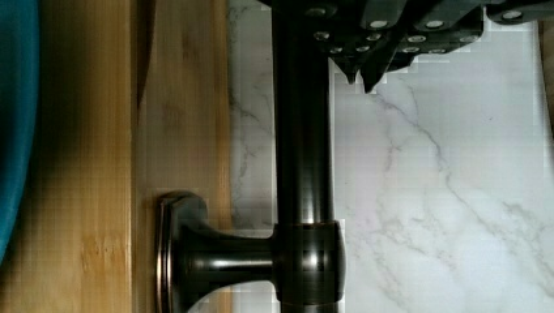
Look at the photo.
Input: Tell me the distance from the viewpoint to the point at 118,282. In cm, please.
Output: 11
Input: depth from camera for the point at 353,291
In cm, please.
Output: 23
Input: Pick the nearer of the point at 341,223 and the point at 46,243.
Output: point at 46,243
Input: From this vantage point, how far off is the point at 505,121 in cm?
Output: 23
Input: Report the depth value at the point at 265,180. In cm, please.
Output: 24
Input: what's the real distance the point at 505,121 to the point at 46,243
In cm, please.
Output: 23
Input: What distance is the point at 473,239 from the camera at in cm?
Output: 22
